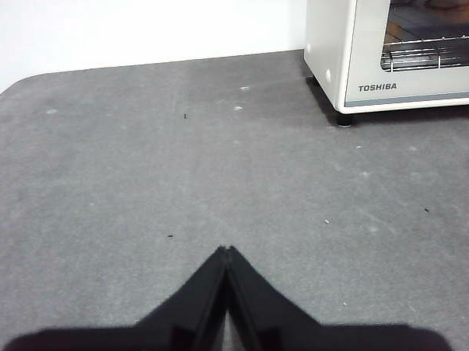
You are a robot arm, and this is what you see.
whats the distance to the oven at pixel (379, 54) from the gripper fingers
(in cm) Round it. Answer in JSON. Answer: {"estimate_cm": 34}
